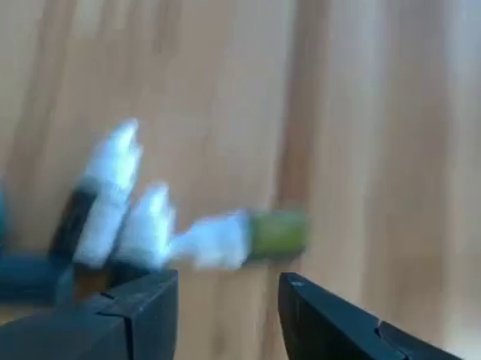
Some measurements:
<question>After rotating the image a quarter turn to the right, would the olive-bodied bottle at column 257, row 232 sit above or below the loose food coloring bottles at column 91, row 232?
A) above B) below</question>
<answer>B</answer>
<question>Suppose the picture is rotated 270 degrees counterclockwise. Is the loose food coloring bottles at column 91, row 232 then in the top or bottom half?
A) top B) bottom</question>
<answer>A</answer>
